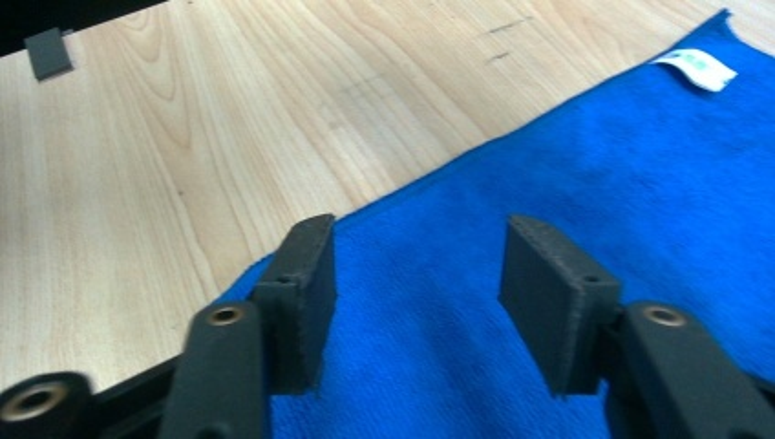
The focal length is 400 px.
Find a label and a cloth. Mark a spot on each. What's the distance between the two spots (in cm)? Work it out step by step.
Label: at (700, 68), depth ≈ 19.7 cm
Cloth: at (587, 183), depth ≈ 17.5 cm
Difference across the image ≈ 9.1 cm
Depth difference = 19.7 - 17.5 = 2.2 cm
Total distance = sqrt(difference across the image^2 + depth difference^2) = sqrt(9.1^2 + 2.2^2) = 9.4 cm
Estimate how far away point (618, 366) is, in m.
0.066
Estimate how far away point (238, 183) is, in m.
0.189
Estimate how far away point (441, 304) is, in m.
0.152
